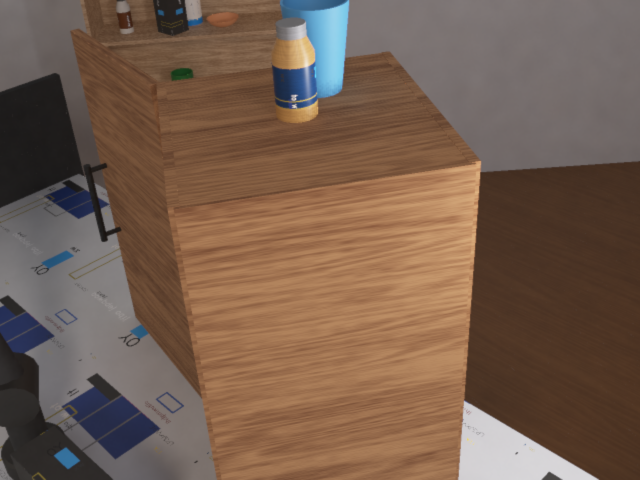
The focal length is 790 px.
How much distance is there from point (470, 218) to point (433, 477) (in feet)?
1.187

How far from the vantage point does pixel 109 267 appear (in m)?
1.551

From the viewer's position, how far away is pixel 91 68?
3.600 feet

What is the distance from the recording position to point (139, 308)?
1362 millimetres

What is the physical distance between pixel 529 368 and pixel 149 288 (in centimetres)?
157.5

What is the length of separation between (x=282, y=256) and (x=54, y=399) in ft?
2.261

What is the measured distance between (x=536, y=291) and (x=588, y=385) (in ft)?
1.551

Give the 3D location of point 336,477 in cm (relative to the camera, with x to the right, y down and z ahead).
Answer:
(1.9, 27.5, 91.6)

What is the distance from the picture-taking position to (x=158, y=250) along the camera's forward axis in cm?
114.0

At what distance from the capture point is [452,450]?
0.931m

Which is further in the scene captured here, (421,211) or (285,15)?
(285,15)

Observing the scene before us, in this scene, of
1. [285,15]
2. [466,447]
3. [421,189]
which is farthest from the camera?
[466,447]

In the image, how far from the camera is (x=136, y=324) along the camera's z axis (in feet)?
4.585

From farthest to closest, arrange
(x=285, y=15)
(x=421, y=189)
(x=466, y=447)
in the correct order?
(x=466, y=447)
(x=285, y=15)
(x=421, y=189)

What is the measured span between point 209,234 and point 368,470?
0.381 m

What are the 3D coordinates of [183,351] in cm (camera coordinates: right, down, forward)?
(-21.3, 17.4, 122.2)

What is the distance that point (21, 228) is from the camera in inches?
66.62

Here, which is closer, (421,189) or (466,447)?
(421,189)

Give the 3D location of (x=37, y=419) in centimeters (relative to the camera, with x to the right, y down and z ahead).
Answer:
(-39.4, 25.1, 108.5)

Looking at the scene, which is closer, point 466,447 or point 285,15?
point 285,15

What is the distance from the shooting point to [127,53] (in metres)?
2.596

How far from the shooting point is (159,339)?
1.322m

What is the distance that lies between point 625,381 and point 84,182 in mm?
1686
